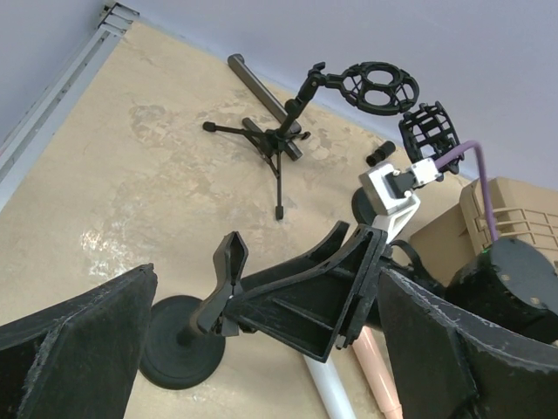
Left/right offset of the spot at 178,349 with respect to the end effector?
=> 121 mm to the left
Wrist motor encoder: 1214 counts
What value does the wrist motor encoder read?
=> The wrist motor encoder reads 1214 counts.
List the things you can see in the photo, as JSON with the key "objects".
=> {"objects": ["small black tripod with a ring-shaped holder", "black gripper-like part", "round black base", "beige plastic basket", "curved cable", "dark bar", "white tube", "pinkish tube", "gripper fingers at the bottom edge", "beige tabletop"]}
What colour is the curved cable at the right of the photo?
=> Purple
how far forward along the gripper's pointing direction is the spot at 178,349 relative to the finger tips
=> 94 mm
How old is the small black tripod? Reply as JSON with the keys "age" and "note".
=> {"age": null, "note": "The photo can't show how old the tripod is."}
